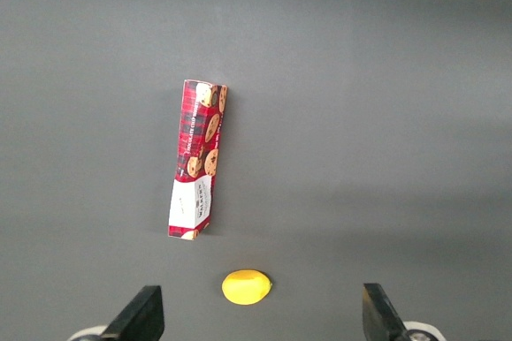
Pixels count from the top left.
(1) how long the fruit in real life
Solution: Approx. 3.3 inches
(2) Order the box and the fruit by distance to the camera: which is closest?
Solution: The box
(3) What's the fruit's width?
Solution: Approx. 2.3 inches
(4) Please give distance of the fruit from the box.
Solution: Approx. 9.0 inches
